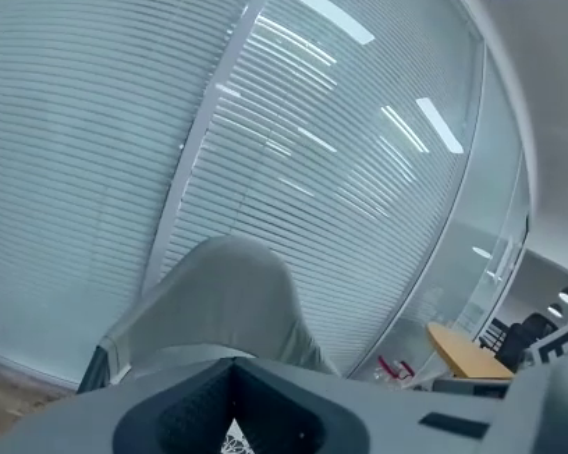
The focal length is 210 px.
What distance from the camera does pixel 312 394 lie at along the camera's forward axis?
2.47 inches

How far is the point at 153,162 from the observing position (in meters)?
0.417

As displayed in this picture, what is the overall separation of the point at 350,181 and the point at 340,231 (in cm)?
15.8

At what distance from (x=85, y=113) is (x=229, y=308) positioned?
21.71 inches

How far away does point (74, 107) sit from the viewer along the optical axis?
0.987ft

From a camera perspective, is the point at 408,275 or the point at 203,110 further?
the point at 408,275

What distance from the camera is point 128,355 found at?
8.92 inches

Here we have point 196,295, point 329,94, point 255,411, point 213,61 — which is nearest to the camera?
point 255,411

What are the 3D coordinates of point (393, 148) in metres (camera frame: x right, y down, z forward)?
(0.386, -0.275, 0.724)

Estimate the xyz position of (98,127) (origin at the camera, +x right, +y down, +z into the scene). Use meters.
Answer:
(-0.396, -0.247, 0.340)

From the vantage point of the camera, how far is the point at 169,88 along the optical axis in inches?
15.66

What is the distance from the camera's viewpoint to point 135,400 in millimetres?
44

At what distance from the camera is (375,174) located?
711 mm

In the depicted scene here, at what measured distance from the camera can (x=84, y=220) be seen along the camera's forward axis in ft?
1.173

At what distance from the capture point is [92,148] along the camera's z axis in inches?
13.47

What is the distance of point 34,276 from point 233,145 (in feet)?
2.133

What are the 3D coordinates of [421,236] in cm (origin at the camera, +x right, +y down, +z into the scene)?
(61.2, 2.6, 90.9)

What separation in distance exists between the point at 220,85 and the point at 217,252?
0.400 metres

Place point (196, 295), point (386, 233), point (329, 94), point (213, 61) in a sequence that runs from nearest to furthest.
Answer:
point (196, 295) < point (213, 61) < point (329, 94) < point (386, 233)

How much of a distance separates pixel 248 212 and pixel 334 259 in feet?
1.113

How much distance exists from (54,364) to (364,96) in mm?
1331

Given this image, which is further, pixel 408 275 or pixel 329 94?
pixel 408 275

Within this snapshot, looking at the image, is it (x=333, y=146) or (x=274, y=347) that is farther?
(x=333, y=146)
